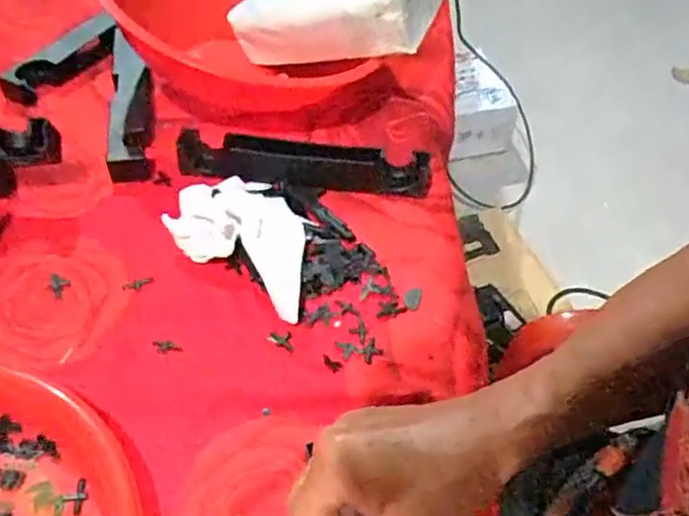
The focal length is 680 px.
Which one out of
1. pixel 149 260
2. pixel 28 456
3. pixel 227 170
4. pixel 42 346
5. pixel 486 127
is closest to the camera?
pixel 28 456

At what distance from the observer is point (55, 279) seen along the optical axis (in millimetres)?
465

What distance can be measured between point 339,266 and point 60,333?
0.625 feet

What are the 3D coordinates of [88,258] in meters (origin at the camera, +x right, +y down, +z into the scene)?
(-0.179, 0.000, 0.477)

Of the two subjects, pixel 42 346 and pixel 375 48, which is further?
pixel 375 48

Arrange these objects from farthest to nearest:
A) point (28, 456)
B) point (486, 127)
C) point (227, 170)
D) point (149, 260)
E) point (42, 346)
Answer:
1. point (486, 127)
2. point (227, 170)
3. point (149, 260)
4. point (42, 346)
5. point (28, 456)

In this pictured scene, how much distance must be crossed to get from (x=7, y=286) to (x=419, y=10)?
0.373 meters

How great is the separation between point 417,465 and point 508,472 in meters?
0.039

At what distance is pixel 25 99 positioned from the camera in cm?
59.1

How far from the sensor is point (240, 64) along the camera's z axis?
625mm

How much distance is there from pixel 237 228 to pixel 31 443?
0.601 ft

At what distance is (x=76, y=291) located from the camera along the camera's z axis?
0.459 metres

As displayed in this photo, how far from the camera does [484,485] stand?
28.5 centimetres

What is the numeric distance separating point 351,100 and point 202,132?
0.136 m

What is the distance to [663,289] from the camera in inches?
14.39

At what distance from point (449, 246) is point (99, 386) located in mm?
267

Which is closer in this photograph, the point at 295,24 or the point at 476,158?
the point at 295,24

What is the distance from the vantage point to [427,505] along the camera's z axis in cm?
28.3

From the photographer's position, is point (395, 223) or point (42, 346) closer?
point (42, 346)

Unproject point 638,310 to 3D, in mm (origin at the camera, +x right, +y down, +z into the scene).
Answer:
(153, 27, 354)

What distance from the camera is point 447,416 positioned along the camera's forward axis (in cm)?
30.0

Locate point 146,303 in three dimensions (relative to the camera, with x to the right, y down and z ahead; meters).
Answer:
(-0.132, 0.030, 0.453)

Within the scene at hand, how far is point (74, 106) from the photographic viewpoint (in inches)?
23.61
